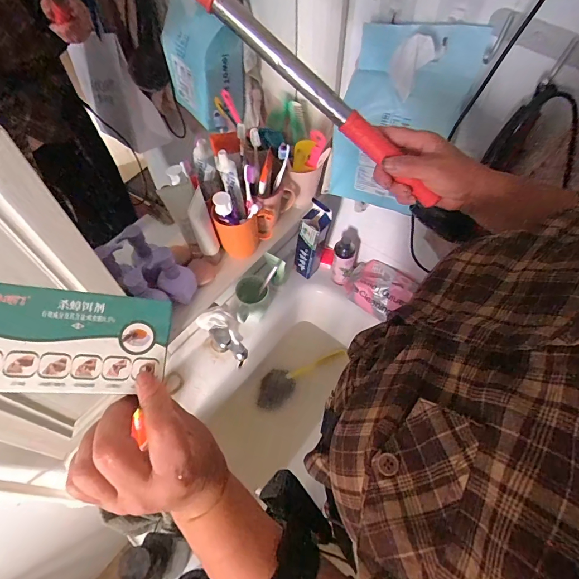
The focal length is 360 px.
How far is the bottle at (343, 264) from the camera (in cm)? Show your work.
Endpoints: (346, 240), (340, 285)
True size: about 11.4 cm
Size in pixels = sqrt((346 - 340)^2 + (285 - 240)^2) = 45 px
Depth = focal length * true size / size in pixels = 360 * 11.4 / 45 = 91.2 cm
